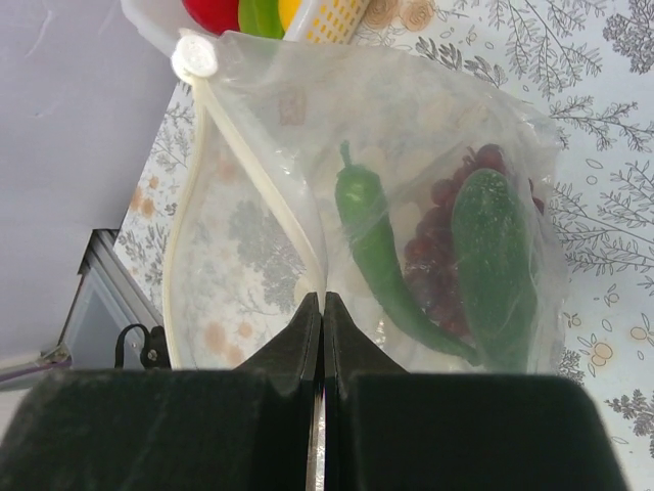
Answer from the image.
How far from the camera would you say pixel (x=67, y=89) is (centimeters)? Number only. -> 49.2
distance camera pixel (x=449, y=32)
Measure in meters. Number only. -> 0.334
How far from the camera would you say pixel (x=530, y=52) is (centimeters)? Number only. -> 29.9
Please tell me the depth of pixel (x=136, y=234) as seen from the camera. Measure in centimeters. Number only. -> 59.4
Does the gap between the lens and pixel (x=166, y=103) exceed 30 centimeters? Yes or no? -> Yes
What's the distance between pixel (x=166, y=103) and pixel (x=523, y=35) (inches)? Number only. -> 18.9
